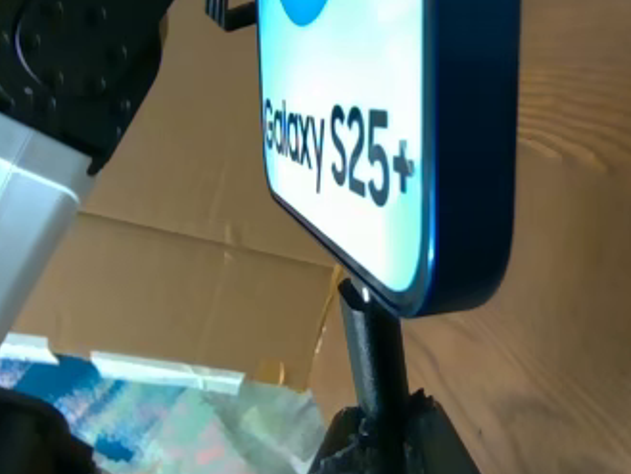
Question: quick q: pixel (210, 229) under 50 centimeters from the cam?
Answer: no

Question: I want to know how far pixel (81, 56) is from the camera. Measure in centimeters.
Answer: 22.4 centimeters

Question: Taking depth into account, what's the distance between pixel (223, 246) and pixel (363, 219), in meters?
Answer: 0.941 meters

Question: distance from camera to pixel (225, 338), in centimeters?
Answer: 103.7 centimeters

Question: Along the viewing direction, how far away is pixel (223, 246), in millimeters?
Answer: 998 millimeters

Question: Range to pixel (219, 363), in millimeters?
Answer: 1046 millimeters

